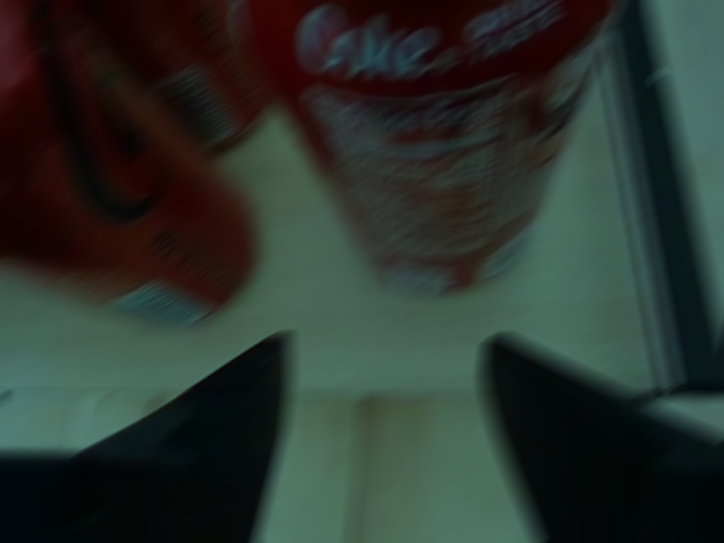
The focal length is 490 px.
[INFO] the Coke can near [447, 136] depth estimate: 7.9 centimetres
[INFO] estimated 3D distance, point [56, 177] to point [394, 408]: 24.9 centimetres
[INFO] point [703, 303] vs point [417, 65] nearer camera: point [417, 65]
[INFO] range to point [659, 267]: 12.9 centimetres
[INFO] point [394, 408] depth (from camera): 30.4 centimetres
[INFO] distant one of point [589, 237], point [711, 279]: point [711, 279]
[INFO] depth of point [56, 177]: 9.2 centimetres
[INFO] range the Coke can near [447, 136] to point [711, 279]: 29.0 centimetres
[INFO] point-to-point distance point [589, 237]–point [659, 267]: 4.1 centimetres
